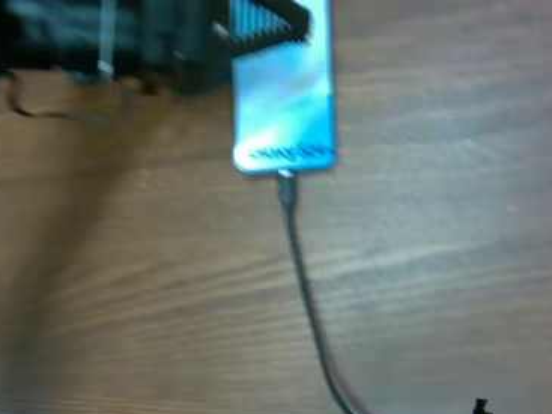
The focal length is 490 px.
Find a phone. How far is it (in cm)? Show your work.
Position in the image: (285, 112)
Edge pixels: (234, 88), (333, 85)
Size in the image = √((333 - 234)² + (88 - 85)²) = 99 px
True size ≈ 7.8 cm
Distance = focal length · true size / size in the image = 490 · 7.8 / 99 = 38.6 cm
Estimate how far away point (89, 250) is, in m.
0.449
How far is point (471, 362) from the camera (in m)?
0.341
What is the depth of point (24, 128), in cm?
47.6
